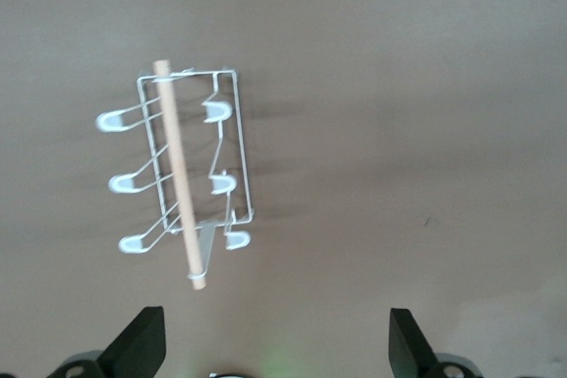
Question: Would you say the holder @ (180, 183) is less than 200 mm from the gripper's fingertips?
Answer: No

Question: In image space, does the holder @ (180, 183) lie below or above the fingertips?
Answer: Above

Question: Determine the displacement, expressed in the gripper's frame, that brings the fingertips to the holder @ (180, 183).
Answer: Left 116 mm, up 45 mm, forward 238 mm

